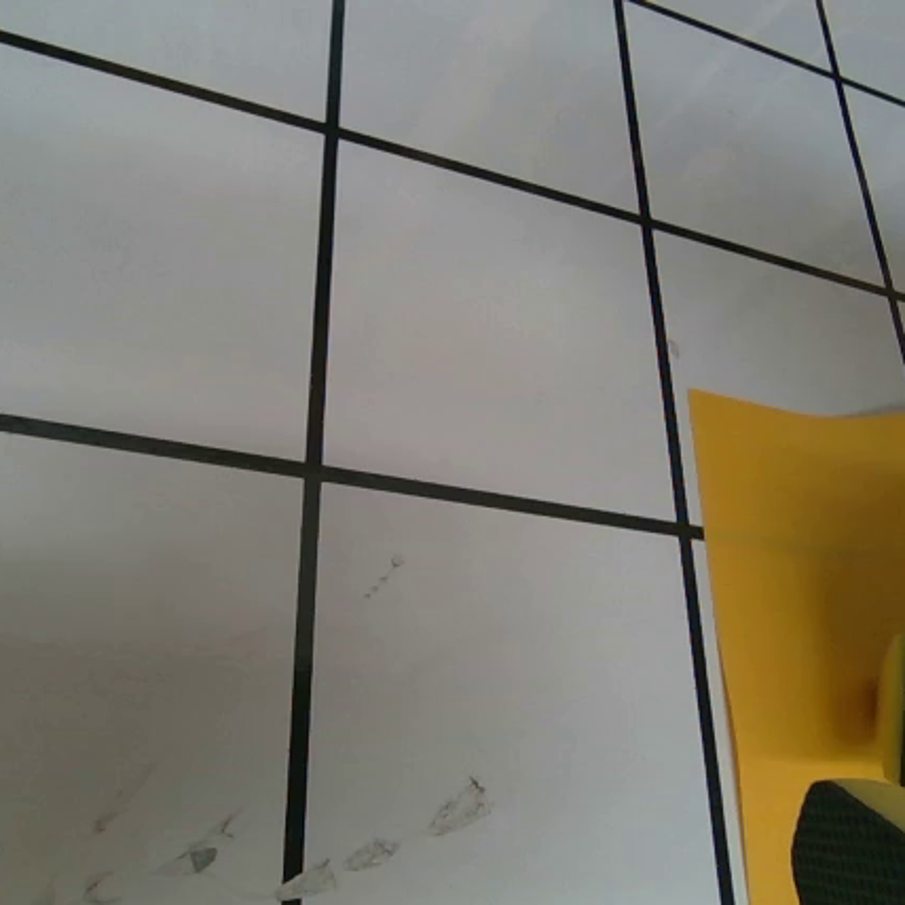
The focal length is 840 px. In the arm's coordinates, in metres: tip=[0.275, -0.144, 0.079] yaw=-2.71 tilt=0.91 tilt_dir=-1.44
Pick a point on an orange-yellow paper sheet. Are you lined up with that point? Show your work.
Orange-yellow paper sheet: at (853, 529)
Going straight down, the gripper lands at: (250, 833)
Offset right in the picture: about 0.167 m
Offset up in the picture: about 0.084 m
Picture right, in the arm's axes = (cos(yaw), sin(yaw)) = (cos(-2.71), sin(-2.71)) = (-0.908, -0.418)
Picture up, in the arm's axes = (-sin(yaw), cos(yaw)) = (0.418, -0.908)
Move = offset right * picture right + offset up * picture up = 0.167 * (-0.908, -0.418) + 0.084 * (0.418, -0.908) = (-0.117, -0.146) m
Goal = tip + move = (0.275, -0.144) + (-0.117, -0.146) = (0.158, -0.290) m
Length of the move = sqrt((-0.117)^2 + (-0.146)^2) = 0.187 m
Lined up (within 0.02 m)? 0.187 >= 0.02, so no
